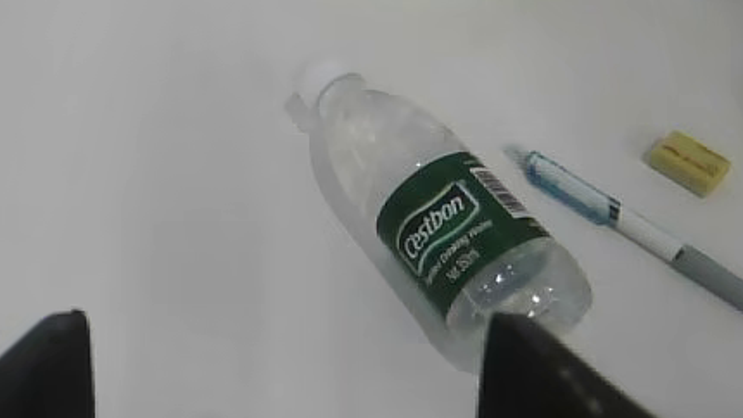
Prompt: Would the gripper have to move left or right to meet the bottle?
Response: right

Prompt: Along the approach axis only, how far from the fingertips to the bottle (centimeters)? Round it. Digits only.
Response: 21

